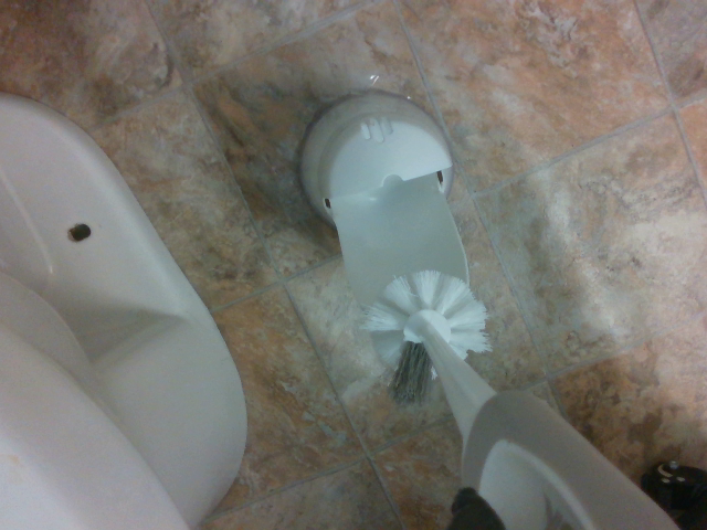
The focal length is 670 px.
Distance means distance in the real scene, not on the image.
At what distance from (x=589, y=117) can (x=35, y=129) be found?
483 mm

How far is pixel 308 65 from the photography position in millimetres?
591

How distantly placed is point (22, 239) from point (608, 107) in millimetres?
530

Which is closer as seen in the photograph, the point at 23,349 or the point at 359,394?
the point at 23,349

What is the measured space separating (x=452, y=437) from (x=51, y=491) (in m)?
0.455

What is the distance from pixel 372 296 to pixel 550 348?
0.243 metres

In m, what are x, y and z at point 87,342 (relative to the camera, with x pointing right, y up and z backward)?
(-0.226, -0.072, -0.574)

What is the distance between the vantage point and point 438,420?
25.89 inches

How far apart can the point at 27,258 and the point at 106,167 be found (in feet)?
0.350

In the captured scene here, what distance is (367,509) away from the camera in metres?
0.675

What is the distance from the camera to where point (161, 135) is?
1.969 feet

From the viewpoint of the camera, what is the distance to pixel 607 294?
0.635 meters

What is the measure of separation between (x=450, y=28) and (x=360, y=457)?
0.412 meters

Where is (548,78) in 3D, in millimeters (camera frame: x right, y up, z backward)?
(172, 158, -597)

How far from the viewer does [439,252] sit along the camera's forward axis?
50.6 cm

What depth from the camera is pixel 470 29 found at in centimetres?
58.7

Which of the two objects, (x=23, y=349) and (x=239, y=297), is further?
(x=239, y=297)

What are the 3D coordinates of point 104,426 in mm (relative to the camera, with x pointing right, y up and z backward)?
(-116, -79, -314)

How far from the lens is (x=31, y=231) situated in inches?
23.39

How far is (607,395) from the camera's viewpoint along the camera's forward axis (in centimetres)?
65.5

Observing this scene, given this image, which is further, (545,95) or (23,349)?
(545,95)
